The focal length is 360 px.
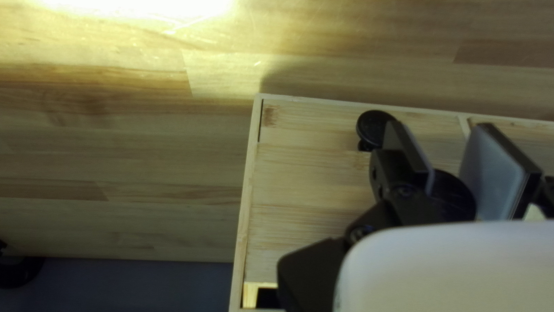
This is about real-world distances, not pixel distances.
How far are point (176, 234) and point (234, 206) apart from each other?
12.5cm

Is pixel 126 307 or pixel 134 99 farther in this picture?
pixel 126 307

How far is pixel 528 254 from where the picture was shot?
0.224 ft

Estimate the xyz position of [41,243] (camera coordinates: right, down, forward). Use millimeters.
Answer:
(-352, 130, 548)

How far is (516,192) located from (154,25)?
0.748 ft

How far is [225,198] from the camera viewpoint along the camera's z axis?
1.415 feet

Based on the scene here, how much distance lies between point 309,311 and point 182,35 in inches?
8.46

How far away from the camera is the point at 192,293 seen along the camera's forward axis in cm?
57.7

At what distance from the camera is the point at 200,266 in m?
0.603

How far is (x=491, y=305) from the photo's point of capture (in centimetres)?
6.0

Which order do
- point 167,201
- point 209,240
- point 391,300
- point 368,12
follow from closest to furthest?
1. point 391,300
2. point 368,12
3. point 167,201
4. point 209,240

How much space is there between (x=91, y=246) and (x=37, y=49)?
0.383 metres

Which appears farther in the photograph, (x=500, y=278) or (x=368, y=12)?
(x=368, y=12)

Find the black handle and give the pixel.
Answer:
[371,127]

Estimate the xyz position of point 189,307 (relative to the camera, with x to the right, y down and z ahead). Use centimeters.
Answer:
(-13.6, 23.6, 56.4)

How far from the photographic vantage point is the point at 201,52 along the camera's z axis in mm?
258

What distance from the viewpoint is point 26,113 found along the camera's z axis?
31.6 cm

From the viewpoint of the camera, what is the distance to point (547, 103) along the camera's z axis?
0.287 meters
